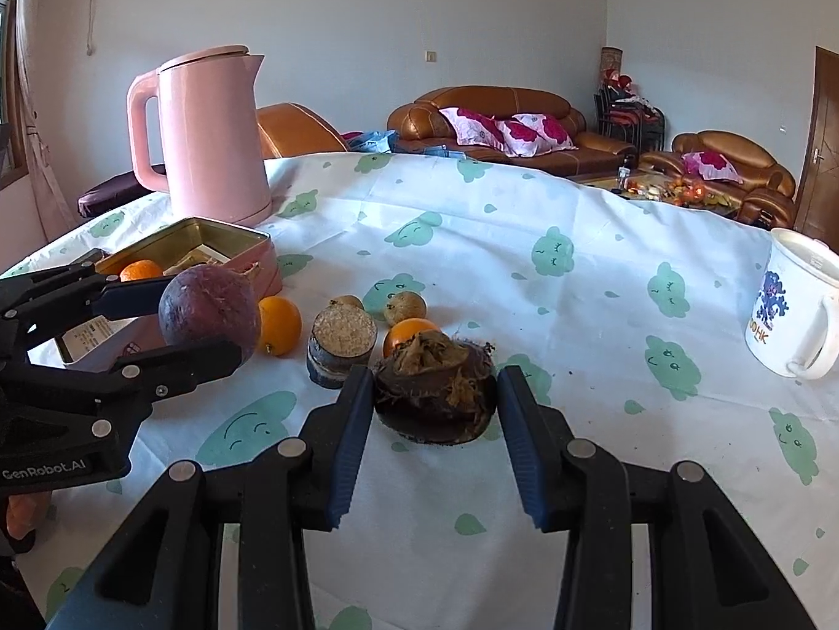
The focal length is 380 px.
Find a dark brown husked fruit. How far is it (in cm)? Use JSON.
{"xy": [436, 386], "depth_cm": 10.9}
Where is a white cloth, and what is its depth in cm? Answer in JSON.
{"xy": [549, 269], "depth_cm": 33.7}
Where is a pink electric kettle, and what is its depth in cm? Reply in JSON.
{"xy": [214, 177], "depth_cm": 37.8}
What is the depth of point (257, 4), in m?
1.763
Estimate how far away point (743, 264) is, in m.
0.283
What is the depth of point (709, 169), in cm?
242.4
